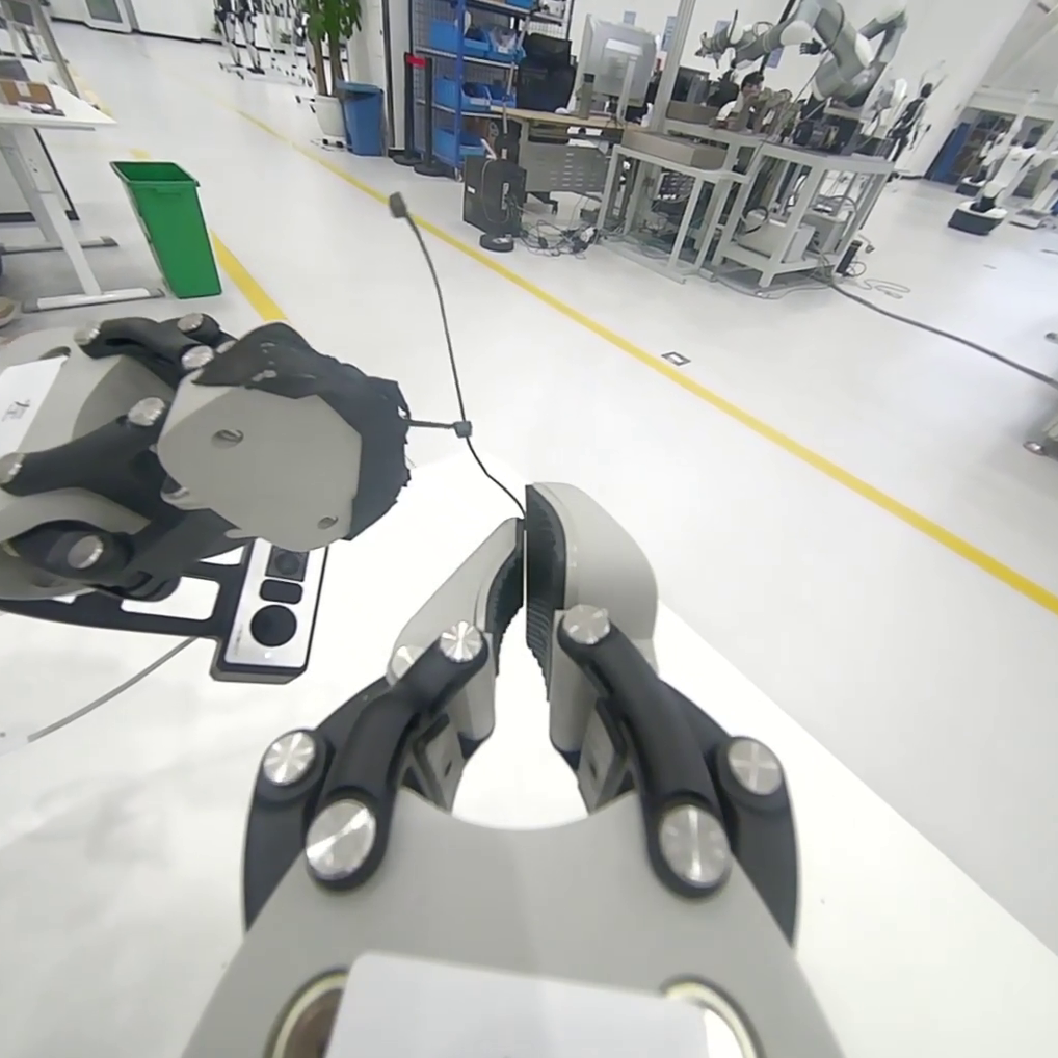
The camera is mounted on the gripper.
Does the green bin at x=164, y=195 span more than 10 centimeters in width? Yes.
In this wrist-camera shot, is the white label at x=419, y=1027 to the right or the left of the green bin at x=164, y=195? Right.
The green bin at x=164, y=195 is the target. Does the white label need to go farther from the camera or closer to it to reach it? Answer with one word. Farther.
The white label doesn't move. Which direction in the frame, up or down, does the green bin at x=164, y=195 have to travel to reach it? Down.
